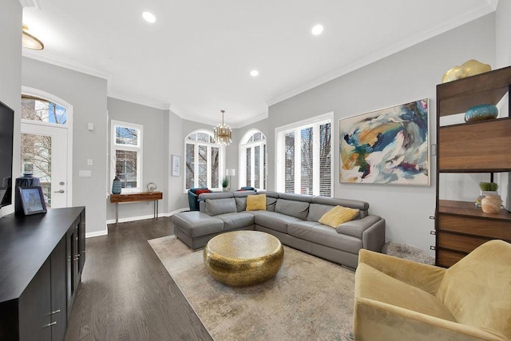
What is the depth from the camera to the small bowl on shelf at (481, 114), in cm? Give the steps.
Edges: (464, 116), (498, 110)
Actual span across the view ~ 28.4 cm
Apparent span = sqrt((498 - 464)**2 + (116 - 110)**2) = 35 px
Focal length ~ 190 px
Distance = focal length * actual span / apparent span = 190 * 28.4 / 35 = 154.2 cm
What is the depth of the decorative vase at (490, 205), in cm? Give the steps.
Edges: (480, 203), (501, 203)
Actual span across the view ~ 17.9 cm
Apparent span = 501 - 480 = 21 px
Distance = focal length * actual span / apparent span = 190 * 17.9 / 21 = 162.0 cm
